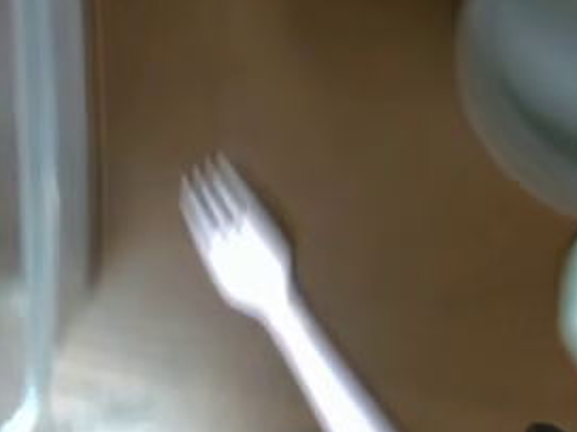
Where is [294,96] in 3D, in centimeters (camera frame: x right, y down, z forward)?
(0.1, -4.5, 26.4)

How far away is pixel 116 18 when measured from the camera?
25.6 centimetres

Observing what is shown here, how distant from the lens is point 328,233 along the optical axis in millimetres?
270

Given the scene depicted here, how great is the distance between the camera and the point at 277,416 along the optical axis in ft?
0.91

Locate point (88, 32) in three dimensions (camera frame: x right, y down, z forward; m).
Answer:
(-0.077, -0.070, 0.256)

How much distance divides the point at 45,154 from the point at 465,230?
0.16 metres

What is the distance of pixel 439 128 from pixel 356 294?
2.73 inches

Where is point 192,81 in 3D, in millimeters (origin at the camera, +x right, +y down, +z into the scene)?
(-37, -51, 261)

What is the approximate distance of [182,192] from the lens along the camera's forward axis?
0.27 metres

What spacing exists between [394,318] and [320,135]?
0.08m

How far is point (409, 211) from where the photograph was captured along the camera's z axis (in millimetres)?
271

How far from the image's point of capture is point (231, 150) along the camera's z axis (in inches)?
10.41

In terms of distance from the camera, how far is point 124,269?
26.7 centimetres

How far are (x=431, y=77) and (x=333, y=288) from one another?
0.283 ft

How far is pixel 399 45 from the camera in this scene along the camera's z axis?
26.4 centimetres

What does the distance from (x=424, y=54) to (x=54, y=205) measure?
0.15 metres

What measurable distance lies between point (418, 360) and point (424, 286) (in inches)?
1.15

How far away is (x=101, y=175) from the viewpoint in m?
0.26
